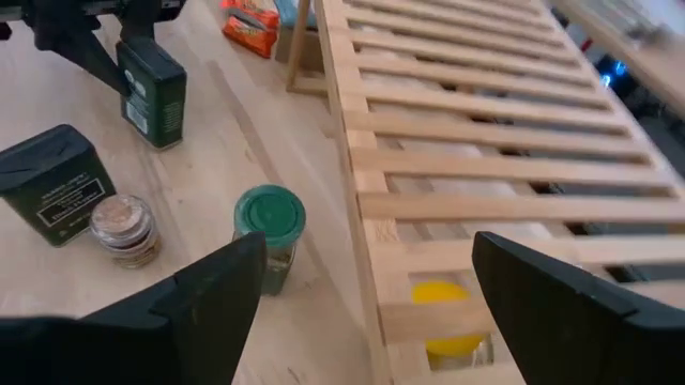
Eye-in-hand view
Q: distance gripper fingertips→the jar at column 122, row 219? (in cm) Answer in a sentence.
A: From the fingertips, the distance to the jar at column 122, row 219 comes to 20.8 cm.
